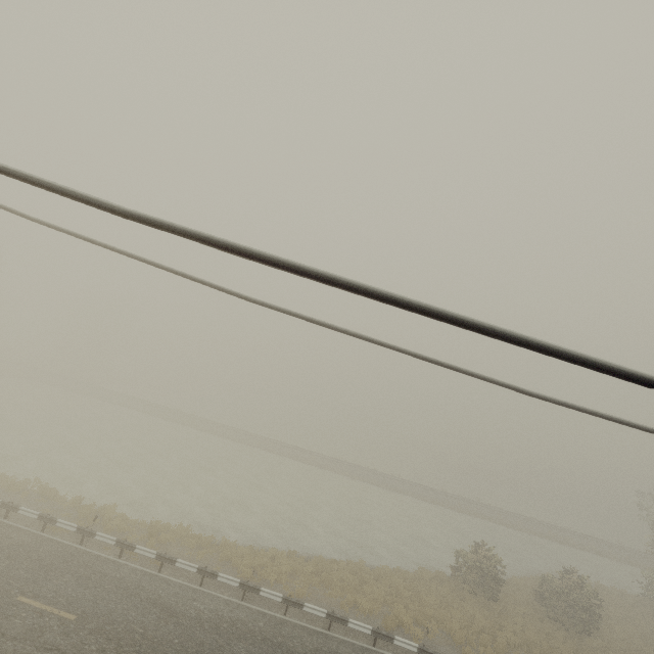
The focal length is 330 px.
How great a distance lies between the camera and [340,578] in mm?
18484

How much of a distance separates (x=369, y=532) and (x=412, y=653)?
13.0 metres

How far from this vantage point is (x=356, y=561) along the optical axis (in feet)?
70.9

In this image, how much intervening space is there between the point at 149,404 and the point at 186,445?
13.9m

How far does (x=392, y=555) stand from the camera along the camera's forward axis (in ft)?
79.4

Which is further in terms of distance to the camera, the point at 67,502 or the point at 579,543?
the point at 579,543

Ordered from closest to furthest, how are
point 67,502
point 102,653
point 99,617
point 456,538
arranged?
point 102,653, point 99,617, point 67,502, point 456,538

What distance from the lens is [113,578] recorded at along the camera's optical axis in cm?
1366

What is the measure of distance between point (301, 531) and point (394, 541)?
8.37 meters

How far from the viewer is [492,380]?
4.27 meters

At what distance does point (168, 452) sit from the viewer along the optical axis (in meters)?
34.2

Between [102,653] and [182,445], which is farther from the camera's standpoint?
[182,445]

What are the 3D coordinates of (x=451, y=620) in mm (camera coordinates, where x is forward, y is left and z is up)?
(17312, -6573, -15554)

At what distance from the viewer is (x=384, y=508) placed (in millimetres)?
34594

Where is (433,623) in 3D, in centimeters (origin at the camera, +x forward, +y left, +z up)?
(1590, -519, -1443)

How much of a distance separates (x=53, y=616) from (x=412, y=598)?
16812 millimetres

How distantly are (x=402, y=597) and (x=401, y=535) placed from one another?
1060cm

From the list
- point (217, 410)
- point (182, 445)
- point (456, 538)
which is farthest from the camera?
point (217, 410)

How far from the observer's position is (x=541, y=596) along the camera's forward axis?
21344 millimetres

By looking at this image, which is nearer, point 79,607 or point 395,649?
point 79,607

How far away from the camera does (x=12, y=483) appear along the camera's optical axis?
18547mm

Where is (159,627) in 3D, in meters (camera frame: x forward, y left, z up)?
(11.88, 6.07, -10.94)
